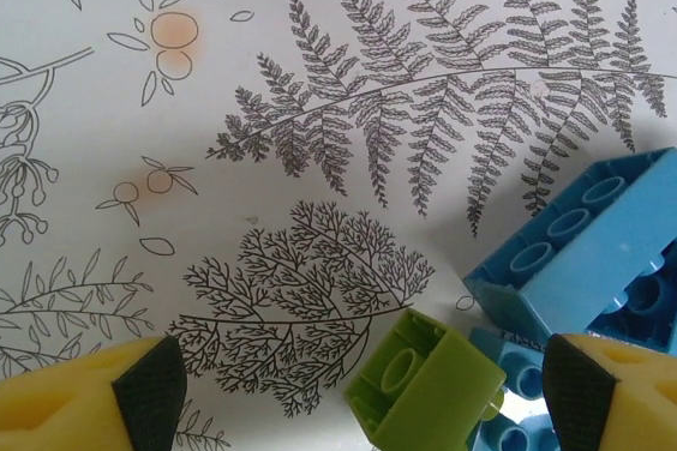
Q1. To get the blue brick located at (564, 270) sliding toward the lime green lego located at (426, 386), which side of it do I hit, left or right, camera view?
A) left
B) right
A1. B

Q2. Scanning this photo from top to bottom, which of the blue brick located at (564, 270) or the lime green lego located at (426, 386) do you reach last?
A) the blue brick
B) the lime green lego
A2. B

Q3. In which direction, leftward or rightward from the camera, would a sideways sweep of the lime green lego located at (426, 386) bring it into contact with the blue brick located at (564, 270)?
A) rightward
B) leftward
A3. A

